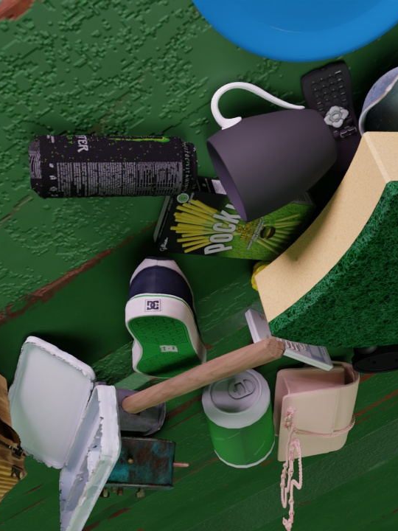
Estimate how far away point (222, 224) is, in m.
0.678
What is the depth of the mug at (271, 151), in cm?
60.7
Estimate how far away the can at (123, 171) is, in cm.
58.5
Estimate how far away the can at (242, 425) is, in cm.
90.6
